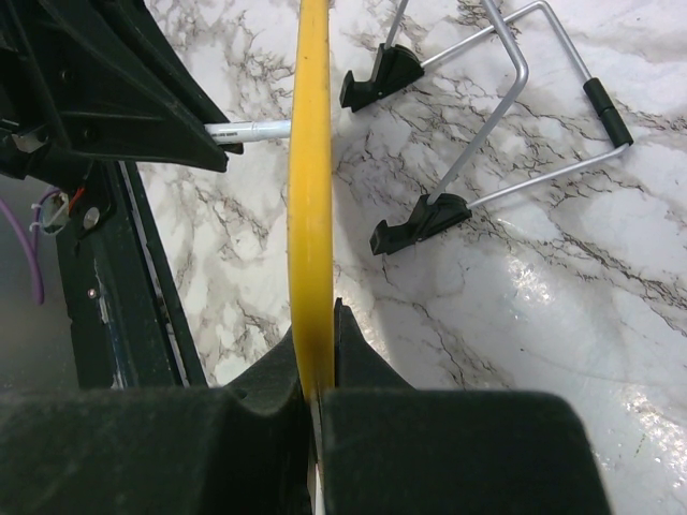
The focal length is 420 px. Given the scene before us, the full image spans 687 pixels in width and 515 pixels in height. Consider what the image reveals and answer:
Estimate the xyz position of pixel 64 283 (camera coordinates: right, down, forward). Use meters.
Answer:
(-0.351, 0.030, 0.520)

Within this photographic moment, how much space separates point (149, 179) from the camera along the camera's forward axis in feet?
1.649

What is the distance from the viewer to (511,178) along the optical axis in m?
0.298

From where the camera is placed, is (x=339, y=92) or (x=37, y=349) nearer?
(x=339, y=92)

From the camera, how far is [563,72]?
11.89 inches

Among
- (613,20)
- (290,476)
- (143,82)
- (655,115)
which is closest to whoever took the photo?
(290,476)

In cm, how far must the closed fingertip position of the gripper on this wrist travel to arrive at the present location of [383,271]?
18.0

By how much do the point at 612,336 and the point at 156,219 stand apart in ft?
1.465

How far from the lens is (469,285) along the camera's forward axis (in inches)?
11.47

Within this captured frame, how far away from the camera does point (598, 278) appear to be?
25.6 cm

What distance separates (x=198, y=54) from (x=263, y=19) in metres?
0.103

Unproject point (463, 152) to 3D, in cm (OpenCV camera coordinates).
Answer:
(8.2, -7.5, 29.7)

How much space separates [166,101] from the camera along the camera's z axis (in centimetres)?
19.8

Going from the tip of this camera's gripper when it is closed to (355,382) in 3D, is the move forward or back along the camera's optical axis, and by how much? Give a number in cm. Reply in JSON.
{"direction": "back", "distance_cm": 6.8}

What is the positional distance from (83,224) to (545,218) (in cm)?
52.9

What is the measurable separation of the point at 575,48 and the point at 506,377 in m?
0.240

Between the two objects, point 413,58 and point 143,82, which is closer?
point 143,82

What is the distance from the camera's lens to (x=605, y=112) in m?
0.273

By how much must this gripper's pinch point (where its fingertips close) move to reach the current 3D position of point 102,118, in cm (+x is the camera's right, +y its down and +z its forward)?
(-11.3, -8.9, 5.4)

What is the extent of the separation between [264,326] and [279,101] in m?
0.232

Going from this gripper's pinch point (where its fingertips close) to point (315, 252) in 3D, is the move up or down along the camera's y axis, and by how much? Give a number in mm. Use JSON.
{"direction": "up", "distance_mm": 21}

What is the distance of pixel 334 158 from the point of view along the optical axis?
1.242 feet

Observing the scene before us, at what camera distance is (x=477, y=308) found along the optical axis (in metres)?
0.285

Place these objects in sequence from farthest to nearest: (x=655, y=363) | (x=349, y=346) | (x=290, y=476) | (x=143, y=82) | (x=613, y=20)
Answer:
(x=613, y=20) > (x=655, y=363) > (x=143, y=82) > (x=349, y=346) > (x=290, y=476)

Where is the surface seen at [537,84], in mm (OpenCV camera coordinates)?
(141, -130, 309)

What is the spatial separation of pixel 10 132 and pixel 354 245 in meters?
0.227
